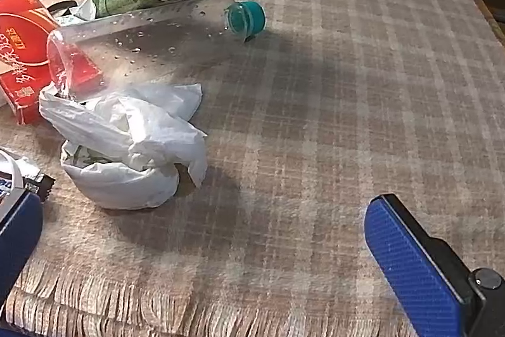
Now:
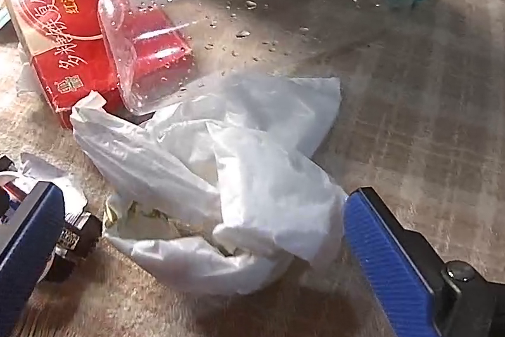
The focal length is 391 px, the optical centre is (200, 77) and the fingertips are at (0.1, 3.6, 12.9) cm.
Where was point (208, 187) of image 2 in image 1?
[123, 132]
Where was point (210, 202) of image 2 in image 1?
[125, 140]
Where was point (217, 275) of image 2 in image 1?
[134, 181]
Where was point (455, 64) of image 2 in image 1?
[283, 70]
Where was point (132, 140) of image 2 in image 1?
[77, 108]
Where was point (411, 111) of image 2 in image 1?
[250, 99]
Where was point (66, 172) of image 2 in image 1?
[21, 156]
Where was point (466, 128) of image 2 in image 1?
[290, 105]
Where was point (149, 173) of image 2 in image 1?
[88, 125]
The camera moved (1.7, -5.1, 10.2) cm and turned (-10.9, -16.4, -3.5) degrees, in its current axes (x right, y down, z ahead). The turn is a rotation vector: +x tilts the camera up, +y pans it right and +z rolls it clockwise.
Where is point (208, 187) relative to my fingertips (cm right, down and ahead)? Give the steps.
In image 1: (123, 132)
Lens distortion: small
Without the rotation = (123, 132) rotated by (10.9, 16.4, 3.5) degrees = (236, 55)
Shift in y = 55 − 187 = -132 px
Pixels from centre = 55 − 77 = -22 px
Depth = (focal length × move down − pixels from centre × move ahead) / shift = (391 × (-5.1) − (-22) × 10.2) / (-132) = (-1994.1 − (-224.4)) / (-132) = -1769.7 / (-132) = 13.4 cm
Right of the camera = (x − centre x) × depth / focal length = (208 − 200) × 13.4 / 391 = 0.3 cm
Down from the camera = (y − centre y) × depth / focal length = (187 − 77) × 13.4 / 391 = 3.8 cm
From the fingertips = (right, down, depth) − fingertips = (0.3, 3.8, 13.4) − (0.1, 3.6, 12.9) = (0.2, 0.2, 0.5) cm
Would the fingertips close on that exact spot? yes
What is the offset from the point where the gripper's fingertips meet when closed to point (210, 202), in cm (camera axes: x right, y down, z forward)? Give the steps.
In image 1: (125, 140)
Lens distortion: small
Without the rotation = (125, 140) rotated by (10.9, 16.4, 3.5) degrees = (237, 63)
Shift in y = 63 − 202 = -139 px
Pixels from centre = 63 − 77 = -14 px
Depth = (focal length × move down − pixels from centre × move ahead) / shift = (391 × (-5.1) − (-14) × 10.2) / (-139) = (-1994.1 − (-142.8)) / (-139) = -1851.3 / (-139) = 13.3 cm
Right of the camera ≈ 0.3 cm
Down from the camera ≈ 4.4 cm
From the fingertips = (right, down, depth) − fingertips = (0.3, 4.4, 13.3) − (0.1, 3.6, 12.9) = (0.2, 0.8, 0.4) cm
Would the fingertips close on that exact spot? yes
